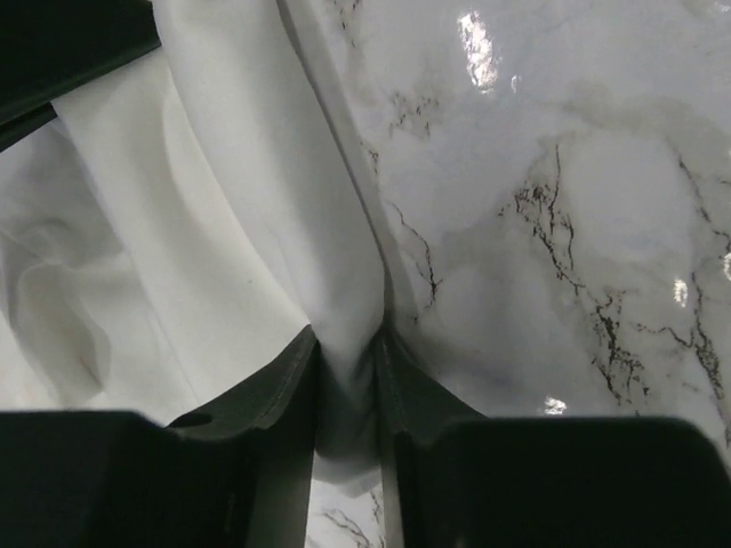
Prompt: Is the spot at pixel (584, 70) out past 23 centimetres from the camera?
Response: no

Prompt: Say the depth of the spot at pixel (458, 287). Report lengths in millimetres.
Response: about 137 millimetres

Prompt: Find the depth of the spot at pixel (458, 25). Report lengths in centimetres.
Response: about 11.7 centimetres

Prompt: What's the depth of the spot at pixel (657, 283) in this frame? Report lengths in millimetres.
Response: about 113 millimetres

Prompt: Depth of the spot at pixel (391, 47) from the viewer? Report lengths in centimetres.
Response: about 12.6 centimetres

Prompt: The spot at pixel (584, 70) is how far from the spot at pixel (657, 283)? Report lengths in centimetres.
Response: about 5.6 centimetres

